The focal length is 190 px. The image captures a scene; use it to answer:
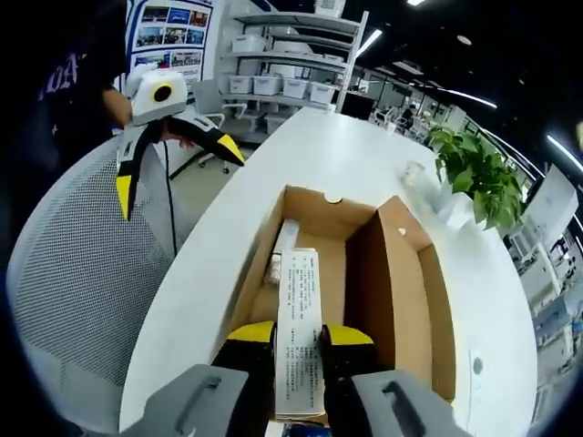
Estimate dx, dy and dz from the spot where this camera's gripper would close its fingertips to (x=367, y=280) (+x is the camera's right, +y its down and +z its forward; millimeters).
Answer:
(81, 8, 123)

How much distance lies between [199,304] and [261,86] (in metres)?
2.315

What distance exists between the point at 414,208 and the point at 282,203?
1.365 feet

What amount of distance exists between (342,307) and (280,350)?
18.8 cm

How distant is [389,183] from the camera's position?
571 millimetres

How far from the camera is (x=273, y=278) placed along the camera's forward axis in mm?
256

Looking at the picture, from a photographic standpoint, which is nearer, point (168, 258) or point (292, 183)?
point (168, 258)

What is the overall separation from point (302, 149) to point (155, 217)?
0.513 meters

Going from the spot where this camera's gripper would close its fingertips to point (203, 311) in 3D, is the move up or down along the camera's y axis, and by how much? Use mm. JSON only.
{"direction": "down", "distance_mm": 48}

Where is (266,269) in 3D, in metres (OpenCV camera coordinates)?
(-0.049, 0.050, 0.269)

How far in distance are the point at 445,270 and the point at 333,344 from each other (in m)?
0.422

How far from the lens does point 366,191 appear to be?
1.636 feet

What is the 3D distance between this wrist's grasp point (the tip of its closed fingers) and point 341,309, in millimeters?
150

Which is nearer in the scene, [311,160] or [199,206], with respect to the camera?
[311,160]

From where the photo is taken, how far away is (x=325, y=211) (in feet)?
1.013

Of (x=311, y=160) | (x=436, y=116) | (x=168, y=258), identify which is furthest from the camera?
(x=436, y=116)

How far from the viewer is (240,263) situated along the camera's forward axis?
283 mm

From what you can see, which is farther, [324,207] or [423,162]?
[423,162]

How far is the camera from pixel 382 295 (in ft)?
0.675

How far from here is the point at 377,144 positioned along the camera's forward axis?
88.0cm

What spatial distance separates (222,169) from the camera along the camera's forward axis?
6.141 feet

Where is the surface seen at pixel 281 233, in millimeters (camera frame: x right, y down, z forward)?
(-31, -2, 298)

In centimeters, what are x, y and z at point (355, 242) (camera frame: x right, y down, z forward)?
(9.7, 1.4, 33.2)

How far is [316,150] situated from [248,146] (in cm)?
193.7

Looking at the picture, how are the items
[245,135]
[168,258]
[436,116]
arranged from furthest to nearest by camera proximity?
[436,116] → [245,135] → [168,258]

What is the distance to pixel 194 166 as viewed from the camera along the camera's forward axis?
6.085ft

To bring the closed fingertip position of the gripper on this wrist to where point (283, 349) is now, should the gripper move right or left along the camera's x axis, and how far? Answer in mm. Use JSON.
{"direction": "left", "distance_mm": 21}
